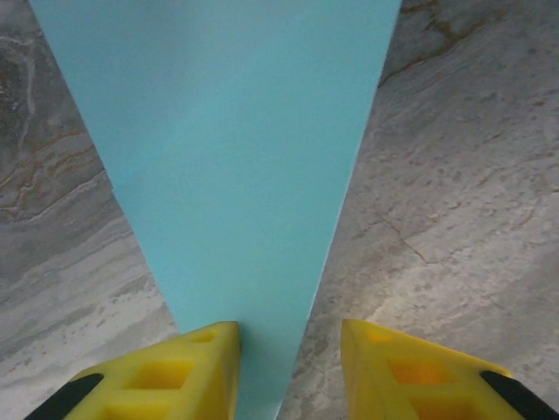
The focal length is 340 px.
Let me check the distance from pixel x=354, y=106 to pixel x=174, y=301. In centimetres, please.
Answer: 8.3 cm
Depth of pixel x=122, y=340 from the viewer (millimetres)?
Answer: 109 mm
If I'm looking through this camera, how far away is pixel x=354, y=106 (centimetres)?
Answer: 10.6 cm
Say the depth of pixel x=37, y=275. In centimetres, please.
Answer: 11.2 cm
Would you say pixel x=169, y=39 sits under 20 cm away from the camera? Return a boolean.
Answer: true
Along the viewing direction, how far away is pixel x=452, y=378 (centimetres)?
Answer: 6.2 cm
